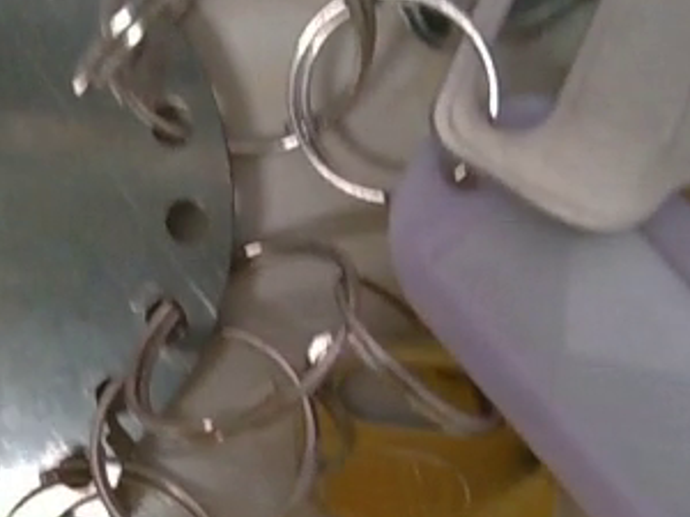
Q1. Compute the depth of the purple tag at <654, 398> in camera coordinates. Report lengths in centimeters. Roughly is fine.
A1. 8 cm

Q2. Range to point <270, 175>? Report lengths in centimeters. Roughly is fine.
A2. 9 cm

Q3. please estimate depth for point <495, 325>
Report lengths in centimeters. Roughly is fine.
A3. 9 cm

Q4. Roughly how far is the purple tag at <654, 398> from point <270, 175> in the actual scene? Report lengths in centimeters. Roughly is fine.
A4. 4 cm

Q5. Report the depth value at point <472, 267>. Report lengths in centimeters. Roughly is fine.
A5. 8 cm

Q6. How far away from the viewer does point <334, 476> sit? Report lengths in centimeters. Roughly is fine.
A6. 9 cm

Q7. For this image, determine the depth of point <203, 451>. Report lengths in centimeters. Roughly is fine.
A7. 9 cm

